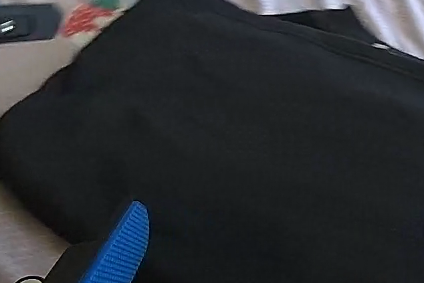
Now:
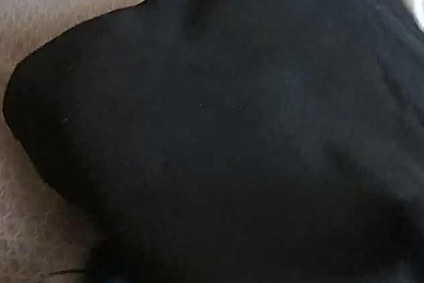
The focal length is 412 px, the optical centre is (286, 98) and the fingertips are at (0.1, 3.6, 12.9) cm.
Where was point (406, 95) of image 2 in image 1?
[219, 75]
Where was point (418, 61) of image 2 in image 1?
[231, 41]
